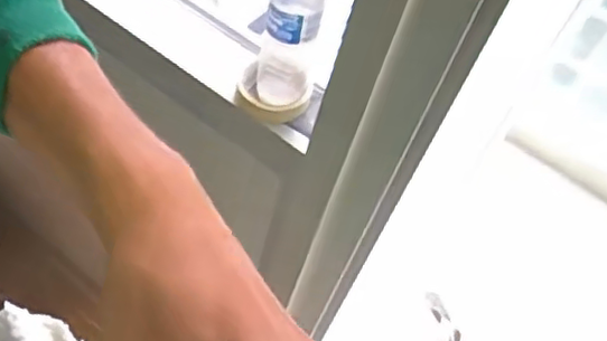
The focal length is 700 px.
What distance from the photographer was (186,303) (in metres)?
0.221

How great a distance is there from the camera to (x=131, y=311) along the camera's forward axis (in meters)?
0.231

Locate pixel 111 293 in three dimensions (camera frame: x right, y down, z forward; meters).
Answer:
(-0.068, 0.044, 0.239)

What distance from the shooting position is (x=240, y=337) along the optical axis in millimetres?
218

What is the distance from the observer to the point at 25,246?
5.905ft

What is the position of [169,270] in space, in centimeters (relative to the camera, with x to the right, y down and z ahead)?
(-4.5, 3.3, 22.7)

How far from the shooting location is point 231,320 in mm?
220

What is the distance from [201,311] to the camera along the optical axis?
8.67 inches

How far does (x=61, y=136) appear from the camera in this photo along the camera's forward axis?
0.264 meters

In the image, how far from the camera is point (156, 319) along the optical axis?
8.82 inches

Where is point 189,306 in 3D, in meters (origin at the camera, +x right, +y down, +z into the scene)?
(-0.037, 0.044, 0.221)

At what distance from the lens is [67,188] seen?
5.628 ft
